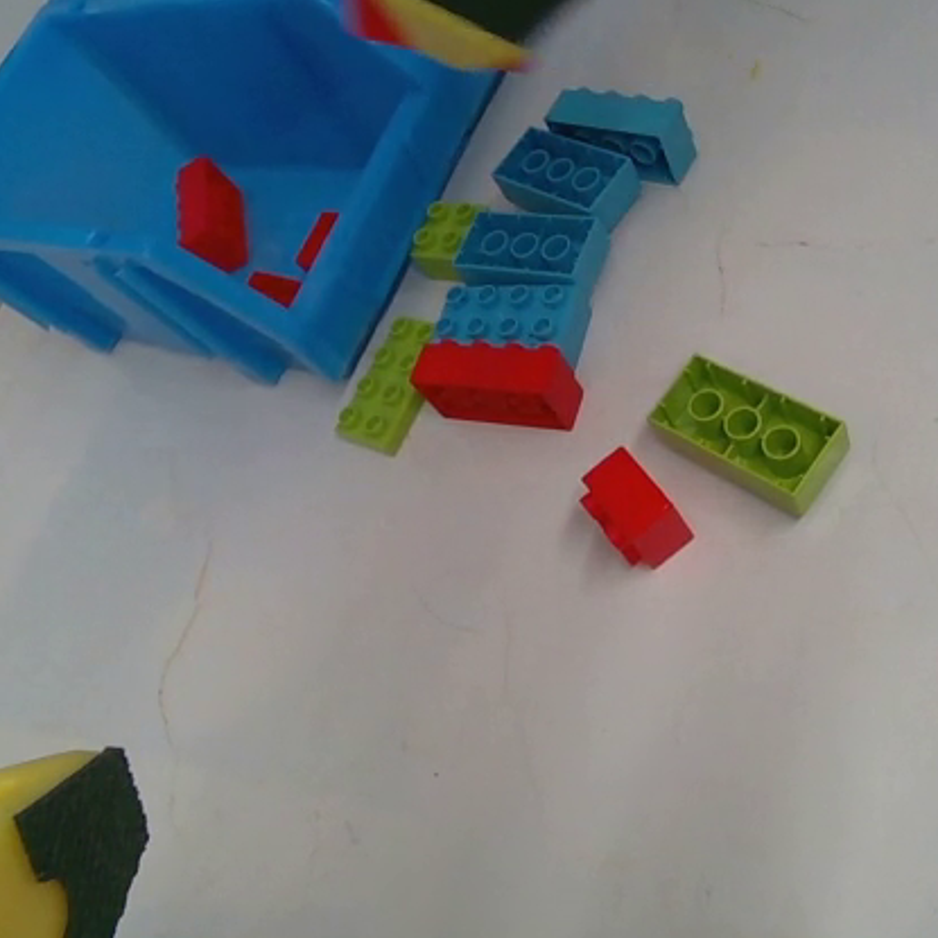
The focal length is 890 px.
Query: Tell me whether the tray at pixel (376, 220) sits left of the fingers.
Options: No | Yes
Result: Yes
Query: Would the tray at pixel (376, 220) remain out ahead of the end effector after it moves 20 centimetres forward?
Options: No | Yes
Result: Yes
